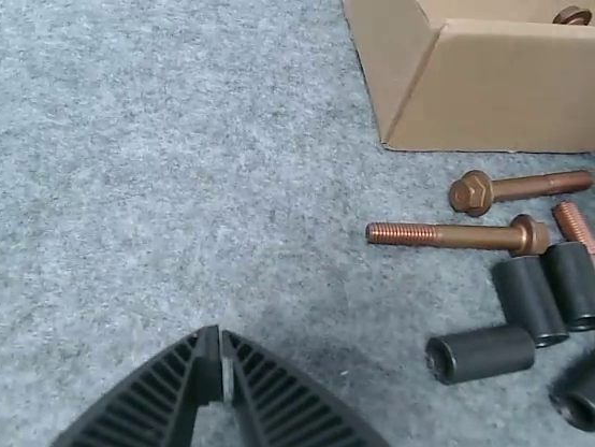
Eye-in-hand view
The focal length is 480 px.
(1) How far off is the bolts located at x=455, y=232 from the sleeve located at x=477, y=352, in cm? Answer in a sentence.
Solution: A straight line from the sleeve located at x=477, y=352 to the bolts located at x=455, y=232 would be 5.6 cm long.
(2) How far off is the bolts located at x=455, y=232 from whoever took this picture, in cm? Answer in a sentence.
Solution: From the viewpoint of this photo, the bolts located at x=455, y=232 is 20.8 cm away.
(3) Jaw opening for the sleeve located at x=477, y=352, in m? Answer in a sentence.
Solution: The real width of the sleeve located at x=477, y=352 is roughly 0.018 m.
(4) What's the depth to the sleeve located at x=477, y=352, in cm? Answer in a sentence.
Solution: The sleeve located at x=477, y=352 is at a depth of 17.7 cm.
